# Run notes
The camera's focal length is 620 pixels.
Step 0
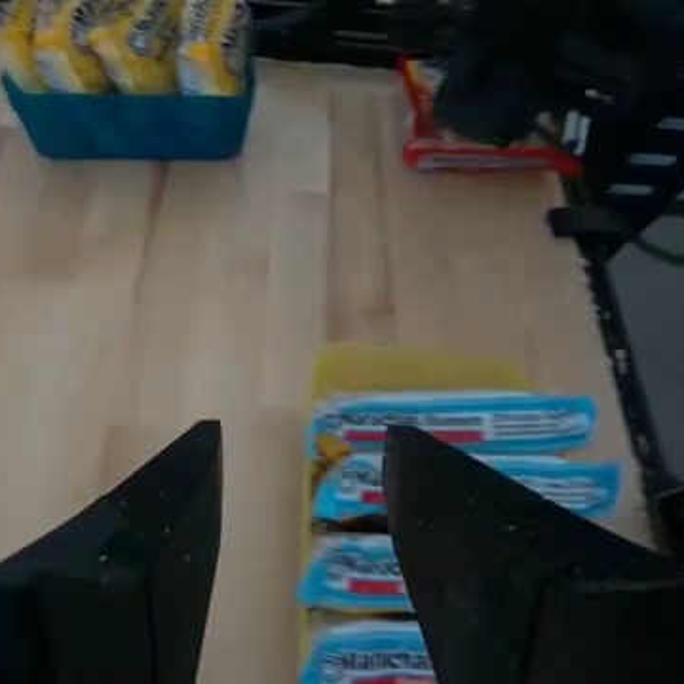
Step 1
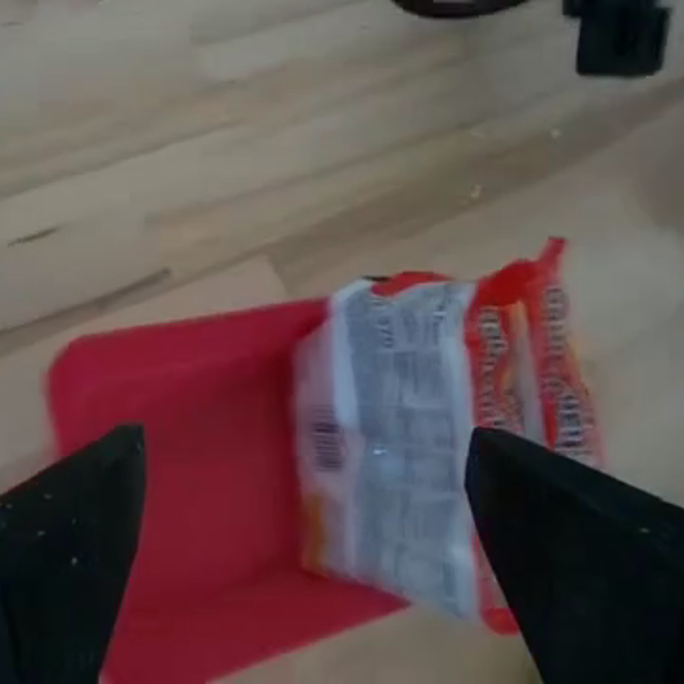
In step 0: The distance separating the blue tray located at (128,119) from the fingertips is 413 mm.
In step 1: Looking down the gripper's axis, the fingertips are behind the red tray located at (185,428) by 162 mm.
